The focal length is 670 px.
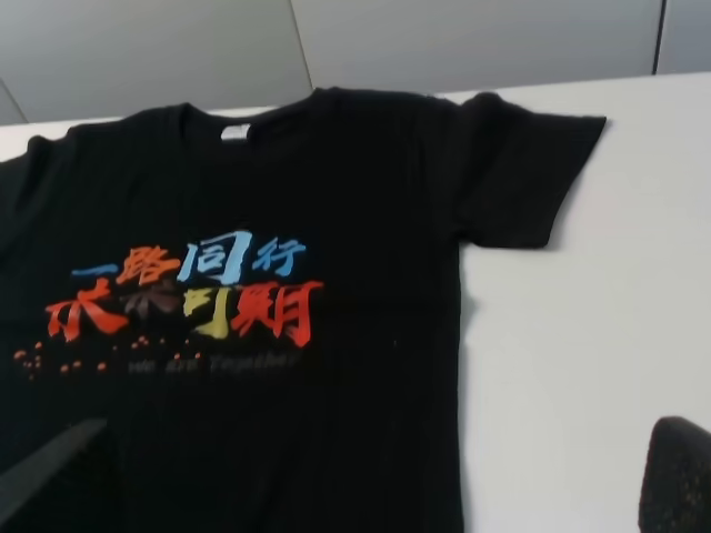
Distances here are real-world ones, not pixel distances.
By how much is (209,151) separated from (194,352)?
253mm

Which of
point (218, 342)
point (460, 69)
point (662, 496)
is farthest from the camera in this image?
point (460, 69)

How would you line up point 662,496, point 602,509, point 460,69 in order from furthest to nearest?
point 460,69 → point 602,509 → point 662,496

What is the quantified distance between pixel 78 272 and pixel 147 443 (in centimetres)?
20.2

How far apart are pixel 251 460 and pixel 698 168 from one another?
0.399 metres

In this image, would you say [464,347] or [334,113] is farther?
[334,113]

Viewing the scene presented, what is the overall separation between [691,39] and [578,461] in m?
0.507

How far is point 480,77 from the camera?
75.9 centimetres

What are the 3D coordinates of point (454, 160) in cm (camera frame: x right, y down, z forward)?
(8.8, -9.6, 58.2)

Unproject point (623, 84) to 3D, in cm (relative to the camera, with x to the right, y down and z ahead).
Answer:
(24.8, -17.1, 61.9)

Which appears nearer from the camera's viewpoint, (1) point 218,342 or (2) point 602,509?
(2) point 602,509

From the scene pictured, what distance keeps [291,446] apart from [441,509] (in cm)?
10.2

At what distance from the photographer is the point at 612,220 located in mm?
504

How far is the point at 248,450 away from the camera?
16.81 inches

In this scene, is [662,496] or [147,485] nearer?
[662,496]

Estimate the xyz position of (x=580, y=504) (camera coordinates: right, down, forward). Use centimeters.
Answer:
(12.3, 12.6, 36.5)

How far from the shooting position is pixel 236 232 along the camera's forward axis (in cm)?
57.6

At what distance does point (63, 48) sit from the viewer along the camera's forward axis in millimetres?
841

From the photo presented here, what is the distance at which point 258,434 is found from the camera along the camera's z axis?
1.421ft

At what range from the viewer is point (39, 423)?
0.479m

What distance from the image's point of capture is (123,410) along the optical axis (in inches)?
18.52

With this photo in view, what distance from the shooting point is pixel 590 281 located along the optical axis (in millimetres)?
469

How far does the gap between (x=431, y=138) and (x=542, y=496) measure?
348 mm
